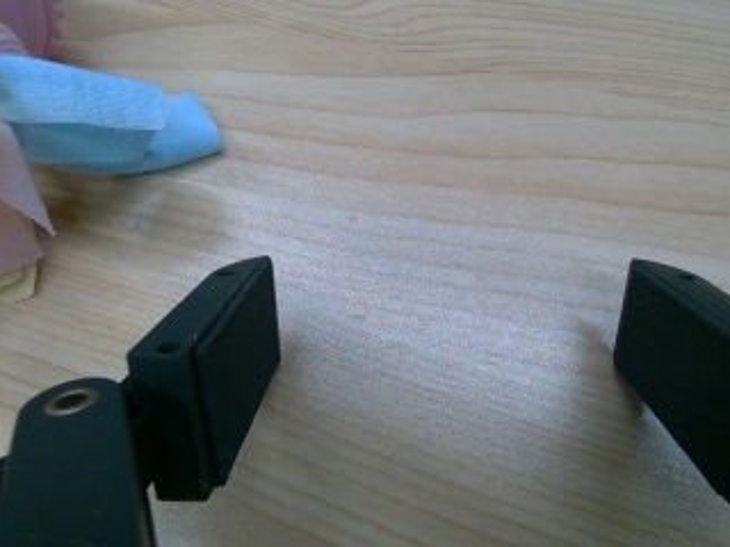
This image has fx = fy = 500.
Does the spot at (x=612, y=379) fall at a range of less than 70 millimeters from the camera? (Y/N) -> N
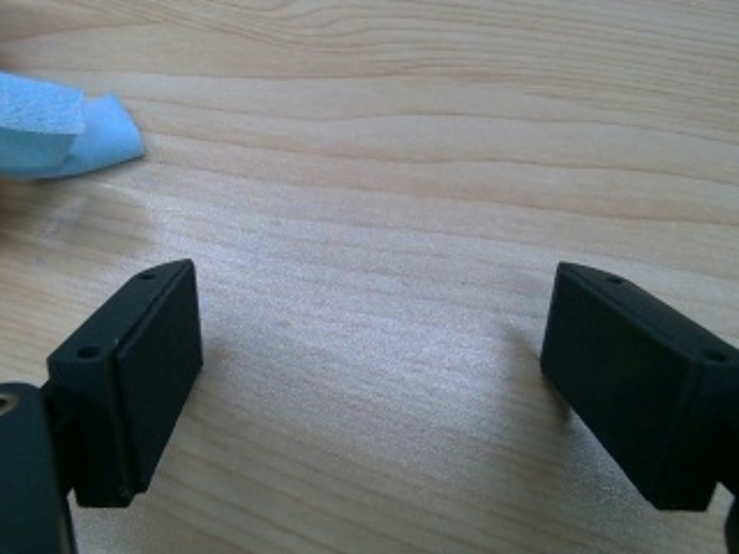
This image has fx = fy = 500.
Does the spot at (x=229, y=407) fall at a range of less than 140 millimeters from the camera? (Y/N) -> Y
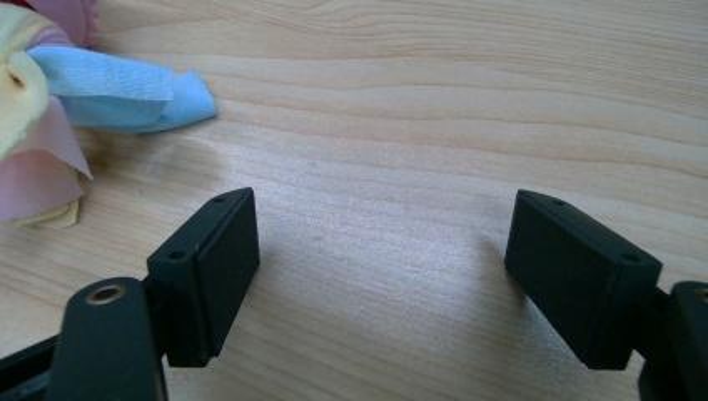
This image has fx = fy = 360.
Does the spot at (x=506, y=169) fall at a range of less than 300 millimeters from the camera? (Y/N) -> Y
